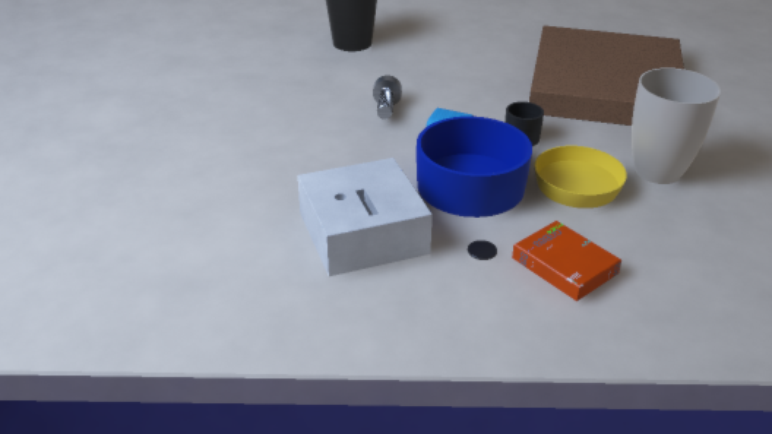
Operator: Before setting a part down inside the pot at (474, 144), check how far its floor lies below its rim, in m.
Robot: 0.038 m
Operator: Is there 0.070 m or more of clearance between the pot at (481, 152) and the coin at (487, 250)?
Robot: no
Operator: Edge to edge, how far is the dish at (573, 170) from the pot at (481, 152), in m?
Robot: 0.007 m
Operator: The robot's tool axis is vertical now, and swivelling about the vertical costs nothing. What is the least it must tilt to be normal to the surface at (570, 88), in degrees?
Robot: 2 degrees
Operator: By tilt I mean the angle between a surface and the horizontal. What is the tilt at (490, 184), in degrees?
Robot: 89 degrees
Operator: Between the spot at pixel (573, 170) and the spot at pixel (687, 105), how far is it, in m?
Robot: 0.118 m
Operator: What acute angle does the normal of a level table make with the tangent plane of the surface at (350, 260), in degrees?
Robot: 0 degrees
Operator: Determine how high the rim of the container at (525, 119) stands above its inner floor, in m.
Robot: 0.028 m
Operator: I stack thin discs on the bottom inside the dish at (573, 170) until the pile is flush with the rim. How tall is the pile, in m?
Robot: 0.013 m
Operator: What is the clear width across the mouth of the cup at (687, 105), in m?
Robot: 0.066 m
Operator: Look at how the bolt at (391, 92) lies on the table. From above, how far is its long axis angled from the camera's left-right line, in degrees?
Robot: 86 degrees
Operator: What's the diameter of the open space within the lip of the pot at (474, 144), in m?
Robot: 0.094 m
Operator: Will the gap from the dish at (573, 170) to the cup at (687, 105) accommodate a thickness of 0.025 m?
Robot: no
